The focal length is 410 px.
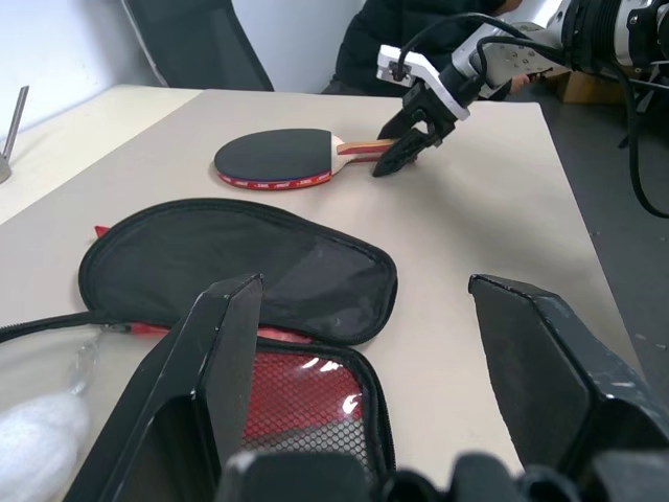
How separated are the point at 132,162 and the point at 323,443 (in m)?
0.456

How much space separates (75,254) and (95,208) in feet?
0.282

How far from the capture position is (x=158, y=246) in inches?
14.51

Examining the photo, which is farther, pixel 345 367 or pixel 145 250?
pixel 145 250

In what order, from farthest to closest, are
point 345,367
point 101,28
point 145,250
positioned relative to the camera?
point 101,28, point 145,250, point 345,367

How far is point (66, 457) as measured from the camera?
0.656 feet

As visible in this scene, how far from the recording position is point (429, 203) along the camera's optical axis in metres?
0.423

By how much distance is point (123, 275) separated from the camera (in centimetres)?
33.7

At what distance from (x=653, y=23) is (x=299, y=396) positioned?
1.135ft

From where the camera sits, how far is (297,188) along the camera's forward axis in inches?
18.02

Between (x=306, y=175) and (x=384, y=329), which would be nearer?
(x=384, y=329)

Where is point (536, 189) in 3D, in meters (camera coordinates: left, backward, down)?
(-0.216, -0.432, -0.068)

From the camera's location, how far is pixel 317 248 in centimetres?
36.1

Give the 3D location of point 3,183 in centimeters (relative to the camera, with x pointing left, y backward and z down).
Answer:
(42.0, -51.2, -9.0)

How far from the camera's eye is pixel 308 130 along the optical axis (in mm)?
554

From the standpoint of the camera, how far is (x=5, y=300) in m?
0.327

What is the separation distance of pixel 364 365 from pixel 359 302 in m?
0.057

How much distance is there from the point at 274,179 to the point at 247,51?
81.7cm

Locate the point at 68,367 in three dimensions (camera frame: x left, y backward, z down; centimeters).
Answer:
(17.9, -27.2, 7.7)

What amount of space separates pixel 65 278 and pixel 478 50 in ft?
1.416

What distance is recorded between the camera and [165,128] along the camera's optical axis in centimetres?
62.3

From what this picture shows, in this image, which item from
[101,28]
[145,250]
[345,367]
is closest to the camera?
[345,367]

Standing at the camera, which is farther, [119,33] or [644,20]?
[119,33]
